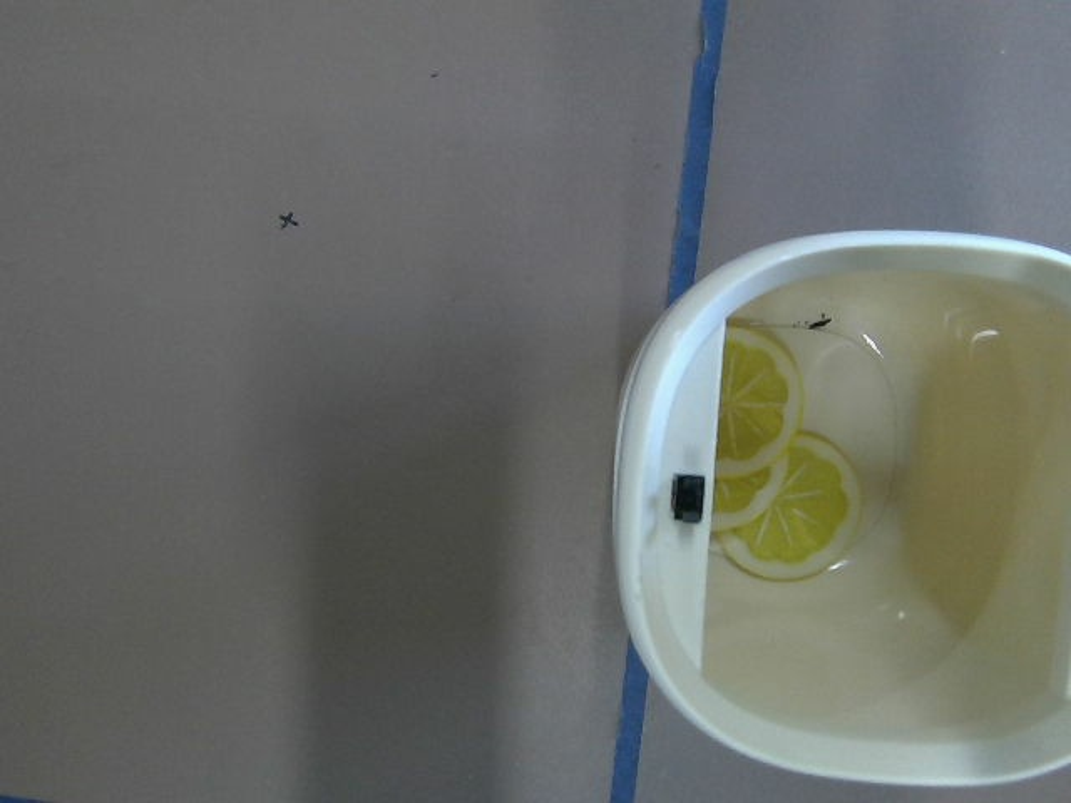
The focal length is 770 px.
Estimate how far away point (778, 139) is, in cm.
31.3
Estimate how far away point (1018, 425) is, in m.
0.243
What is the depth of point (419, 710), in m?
0.340
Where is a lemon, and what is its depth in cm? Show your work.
Pixel: (760, 410)
Endpoints: (754, 472), (766, 337)
Span in the image = √((766 − 754)² + (472 − 337)²) = 136 px
True span ≈ 5.5 cm
Distance from the camera = focal length × true span / span in the image = 770 × 5.5 / 136 = 31.1 cm
